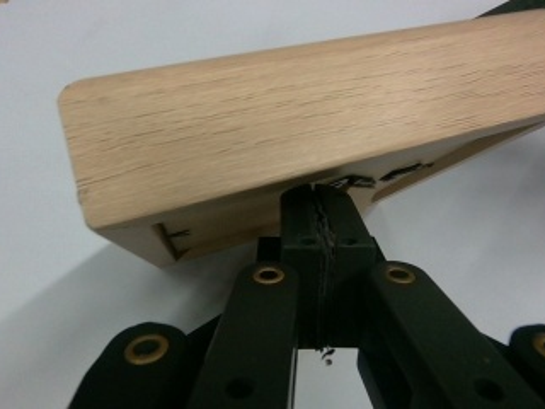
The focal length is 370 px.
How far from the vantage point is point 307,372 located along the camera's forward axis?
6.03 inches

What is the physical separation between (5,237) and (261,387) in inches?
7.20

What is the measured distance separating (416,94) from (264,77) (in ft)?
0.117

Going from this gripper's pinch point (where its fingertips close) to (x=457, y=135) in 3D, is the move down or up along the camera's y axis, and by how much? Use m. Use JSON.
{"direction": "up", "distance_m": 0.025}

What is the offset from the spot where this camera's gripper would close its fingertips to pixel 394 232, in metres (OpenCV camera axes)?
(0.053, 0.007, 0.081)

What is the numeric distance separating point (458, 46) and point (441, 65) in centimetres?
1.3

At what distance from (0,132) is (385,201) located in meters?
0.223

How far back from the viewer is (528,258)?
0.628 ft

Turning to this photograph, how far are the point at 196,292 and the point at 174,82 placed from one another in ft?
0.391

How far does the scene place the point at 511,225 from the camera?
202 mm

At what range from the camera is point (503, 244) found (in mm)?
195

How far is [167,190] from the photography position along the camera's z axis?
6.6 cm

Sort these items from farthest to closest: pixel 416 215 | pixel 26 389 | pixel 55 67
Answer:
pixel 55 67
pixel 416 215
pixel 26 389

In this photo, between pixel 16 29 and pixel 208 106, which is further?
pixel 16 29

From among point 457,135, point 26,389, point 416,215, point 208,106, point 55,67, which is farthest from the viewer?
point 55,67

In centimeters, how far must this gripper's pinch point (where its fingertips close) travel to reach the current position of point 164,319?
8.7

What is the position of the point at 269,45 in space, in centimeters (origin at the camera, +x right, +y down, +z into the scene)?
(-0.2, -11.9, 27.6)

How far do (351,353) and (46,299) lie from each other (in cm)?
13.5

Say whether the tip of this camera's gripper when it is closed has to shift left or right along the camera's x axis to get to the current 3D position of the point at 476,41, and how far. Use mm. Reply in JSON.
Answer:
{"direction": "right", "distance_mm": 45}

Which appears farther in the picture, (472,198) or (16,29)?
(16,29)

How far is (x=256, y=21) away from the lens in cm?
29.4

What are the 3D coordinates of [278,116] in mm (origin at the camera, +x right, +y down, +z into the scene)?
(1, -17, 71)

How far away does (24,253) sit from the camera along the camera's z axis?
174 millimetres

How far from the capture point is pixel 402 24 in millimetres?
307

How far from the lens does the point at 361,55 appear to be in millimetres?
77

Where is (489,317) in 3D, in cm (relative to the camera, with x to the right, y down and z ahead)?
(10.3, 5.4, 17.2)

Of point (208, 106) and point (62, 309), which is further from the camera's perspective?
point (62, 309)
